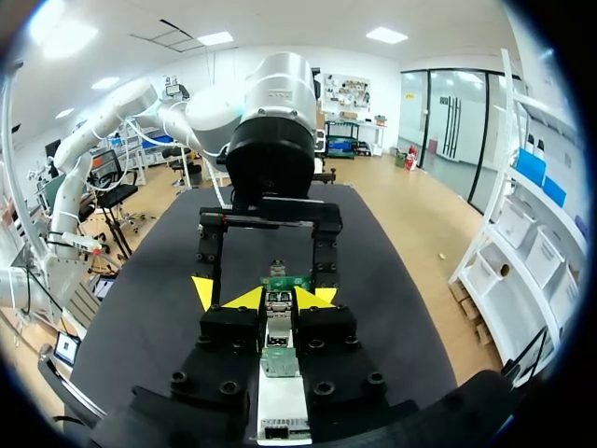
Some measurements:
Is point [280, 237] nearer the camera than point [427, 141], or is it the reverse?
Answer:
point [280, 237]
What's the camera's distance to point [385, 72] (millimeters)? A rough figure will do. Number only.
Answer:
3072
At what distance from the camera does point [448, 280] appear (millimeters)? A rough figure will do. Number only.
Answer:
1105
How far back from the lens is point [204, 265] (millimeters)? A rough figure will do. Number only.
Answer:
157
